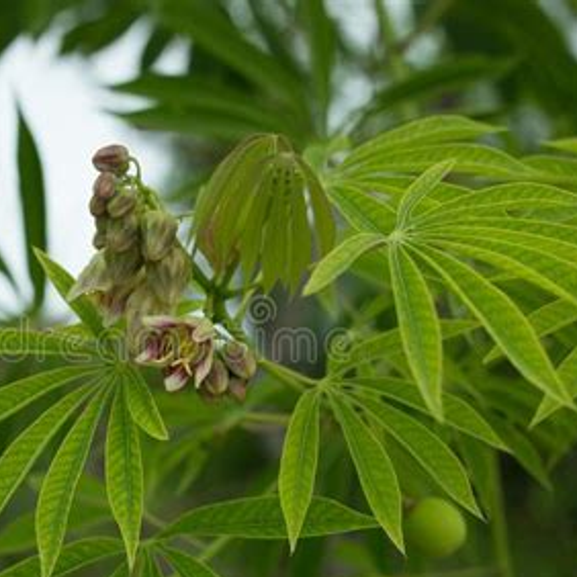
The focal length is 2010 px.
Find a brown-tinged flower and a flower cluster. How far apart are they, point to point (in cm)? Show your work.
Brown-tinged flower: at (179, 348), depth: about 59.4 cm
Flower cluster: at (131, 246), depth: about 59.5 cm
Offset in the image plane: about 3.3 cm
Depth offset = 59.5 - 59.4 = 0.1 cm
Distance = sqrt(offset in the image plane^2 + depth offset^2) = sqrt(3.3^2 + 0.1^2) = 3.3 cm
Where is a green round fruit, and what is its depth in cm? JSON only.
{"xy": [434, 528], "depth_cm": 71.8}
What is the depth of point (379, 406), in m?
0.622
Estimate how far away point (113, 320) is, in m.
0.602
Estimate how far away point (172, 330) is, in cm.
59.3
